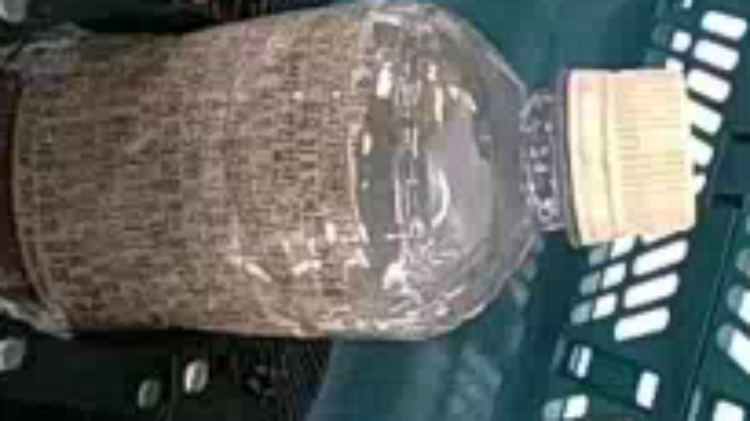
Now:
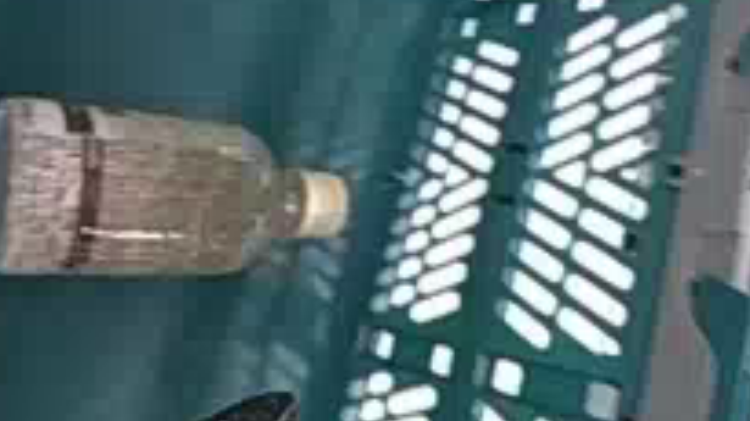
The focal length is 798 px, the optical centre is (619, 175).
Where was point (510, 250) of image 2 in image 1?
[737, 265]
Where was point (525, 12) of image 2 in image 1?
out of view
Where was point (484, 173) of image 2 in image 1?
[702, 167]
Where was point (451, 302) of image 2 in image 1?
[659, 319]
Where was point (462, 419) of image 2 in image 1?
out of view
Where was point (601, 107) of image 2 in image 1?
out of view
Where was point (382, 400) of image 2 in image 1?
out of view
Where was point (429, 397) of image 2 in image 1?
out of view
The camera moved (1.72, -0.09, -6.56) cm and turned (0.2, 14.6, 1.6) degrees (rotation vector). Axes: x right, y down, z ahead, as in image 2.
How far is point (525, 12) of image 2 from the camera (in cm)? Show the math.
In image 1: out of view, so can't triangulate
Depth ~ 39.8 cm
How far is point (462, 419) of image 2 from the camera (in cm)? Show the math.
In image 1: out of view, so can't triangulate
Depth ~ 33.3 cm
